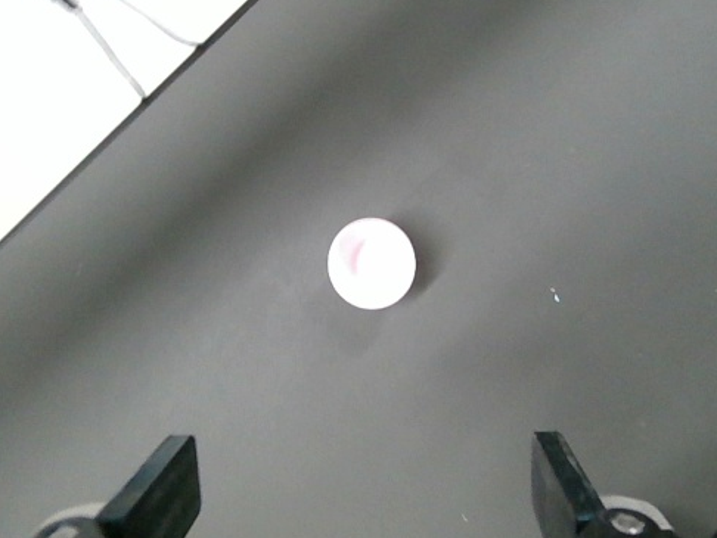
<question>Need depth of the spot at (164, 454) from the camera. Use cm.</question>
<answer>14.2 centimeters.</answer>
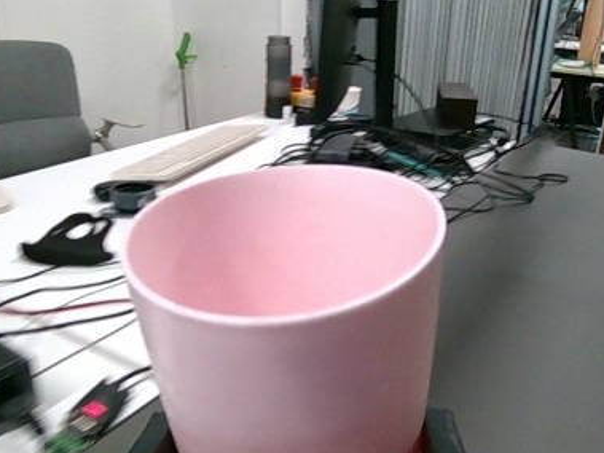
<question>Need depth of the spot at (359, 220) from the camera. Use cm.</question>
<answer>14.7 centimeters.</answer>
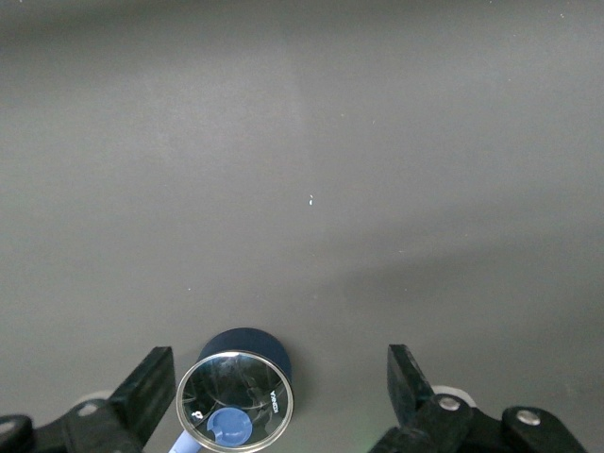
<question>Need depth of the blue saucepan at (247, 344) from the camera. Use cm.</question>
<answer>55.8 centimeters.</answer>
